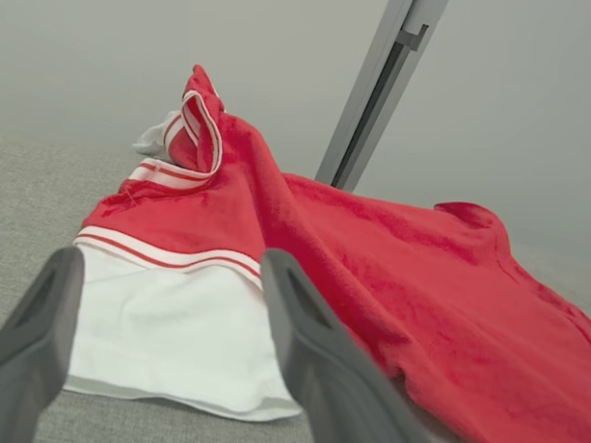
[request] Determine the distance from point (427, 85) to point (379, 91). Answer in m.
[reply] 0.065 m
[request] What is the depth value of point (279, 111), in m?
[reply] 0.708 m
[request] Is it point (379, 91) or point (125, 65) that's closer to the camera?
[reply] point (125, 65)
[request] How far does point (279, 111) sit from point (306, 191), in m?
[reply] 0.312 m
[request] Depth reading at point (351, 13), in m?
[reply] 0.655 m
[request] What is the depth value of point (427, 85), in m?
[reply] 0.731 m
[request] Of point (479, 378) and point (306, 191), which has the smaller depth?
[reply] point (479, 378)
[request] How far is it from point (479, 378) over to point (351, 13), in m?
[reply] 0.524 m
